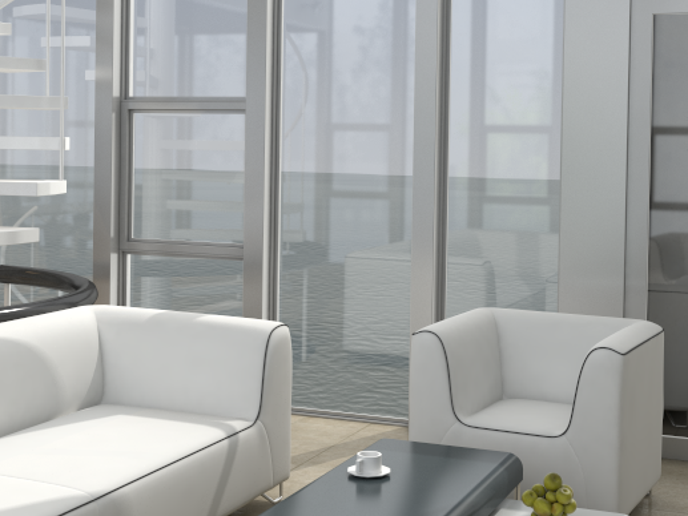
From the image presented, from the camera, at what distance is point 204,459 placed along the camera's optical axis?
4031mm

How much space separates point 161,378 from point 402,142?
74.3 inches

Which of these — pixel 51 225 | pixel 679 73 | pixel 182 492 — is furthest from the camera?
pixel 51 225

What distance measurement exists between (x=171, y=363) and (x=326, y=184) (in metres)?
1.72

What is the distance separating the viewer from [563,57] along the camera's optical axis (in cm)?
547

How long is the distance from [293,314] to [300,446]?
844 millimetres

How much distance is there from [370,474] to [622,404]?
40.8 inches

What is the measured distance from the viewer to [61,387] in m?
4.42

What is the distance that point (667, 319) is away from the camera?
17.4ft

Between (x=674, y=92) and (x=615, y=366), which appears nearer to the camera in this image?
(x=615, y=366)

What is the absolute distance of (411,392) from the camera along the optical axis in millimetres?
4484

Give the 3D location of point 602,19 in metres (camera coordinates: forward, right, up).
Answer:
(5.27, 1.17, 1.08)

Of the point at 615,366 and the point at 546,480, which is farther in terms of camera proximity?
the point at 615,366

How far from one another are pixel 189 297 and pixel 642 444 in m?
2.80

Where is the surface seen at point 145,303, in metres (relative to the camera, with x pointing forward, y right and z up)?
(6.47, -1.07, -0.25)

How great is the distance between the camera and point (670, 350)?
5.32 meters

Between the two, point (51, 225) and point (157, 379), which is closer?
point (157, 379)

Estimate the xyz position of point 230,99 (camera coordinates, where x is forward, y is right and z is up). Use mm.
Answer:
(6166, -593, 834)

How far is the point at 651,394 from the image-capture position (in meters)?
4.48

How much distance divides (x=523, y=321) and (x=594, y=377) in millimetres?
739

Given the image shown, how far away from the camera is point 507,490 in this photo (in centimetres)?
373

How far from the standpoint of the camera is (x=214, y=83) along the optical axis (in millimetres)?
6200

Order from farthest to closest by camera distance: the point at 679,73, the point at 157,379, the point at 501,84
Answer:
the point at 501,84 > the point at 679,73 > the point at 157,379
